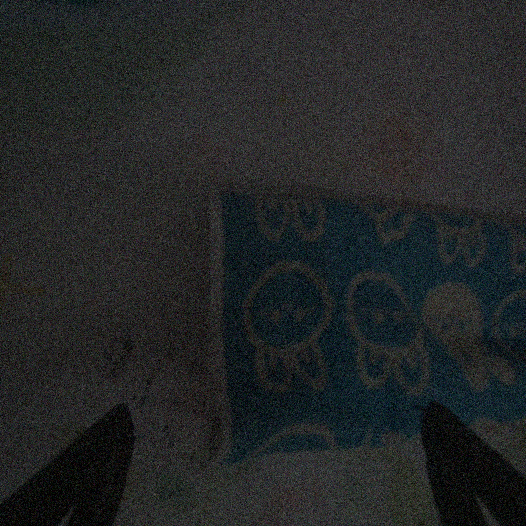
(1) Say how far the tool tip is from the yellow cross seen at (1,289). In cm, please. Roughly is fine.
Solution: 14 centimeters.
